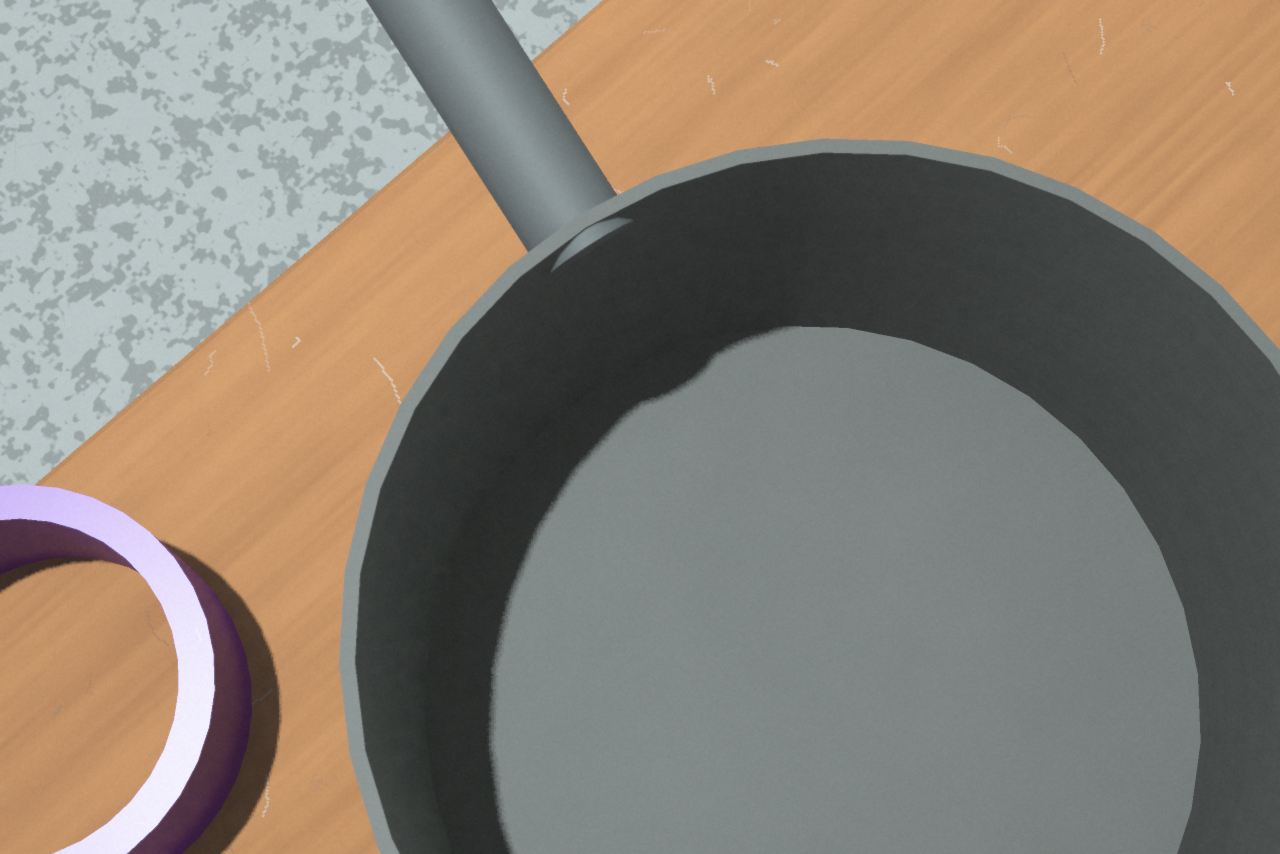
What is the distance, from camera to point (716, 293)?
1.601ft

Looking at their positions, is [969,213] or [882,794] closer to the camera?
[969,213]

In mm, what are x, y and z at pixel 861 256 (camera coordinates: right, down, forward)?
(51, -39, 472)

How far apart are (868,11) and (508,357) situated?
0.168m

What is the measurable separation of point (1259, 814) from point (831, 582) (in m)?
0.116

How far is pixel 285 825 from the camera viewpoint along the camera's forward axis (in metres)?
0.494

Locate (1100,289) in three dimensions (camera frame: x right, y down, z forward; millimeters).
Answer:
(99, -29, 441)

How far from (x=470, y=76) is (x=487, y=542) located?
5.41 inches

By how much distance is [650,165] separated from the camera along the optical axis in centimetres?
53.6

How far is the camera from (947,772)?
1.624ft

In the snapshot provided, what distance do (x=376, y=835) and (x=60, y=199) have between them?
967 mm

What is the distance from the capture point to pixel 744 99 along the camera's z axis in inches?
21.29

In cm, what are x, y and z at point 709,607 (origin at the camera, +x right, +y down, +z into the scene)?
(1.7, 4.4, 50.4)

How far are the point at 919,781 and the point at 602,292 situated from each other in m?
0.143

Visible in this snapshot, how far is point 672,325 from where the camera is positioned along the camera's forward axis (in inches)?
19.70

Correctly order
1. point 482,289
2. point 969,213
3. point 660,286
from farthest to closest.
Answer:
point 482,289
point 660,286
point 969,213

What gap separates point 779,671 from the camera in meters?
0.500

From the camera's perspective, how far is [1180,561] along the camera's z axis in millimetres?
497

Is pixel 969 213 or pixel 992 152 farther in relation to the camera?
pixel 992 152

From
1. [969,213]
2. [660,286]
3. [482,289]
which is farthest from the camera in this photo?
[482,289]

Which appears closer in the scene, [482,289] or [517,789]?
[517,789]

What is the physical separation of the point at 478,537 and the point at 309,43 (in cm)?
85.2

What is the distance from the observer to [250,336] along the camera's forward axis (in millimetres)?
524
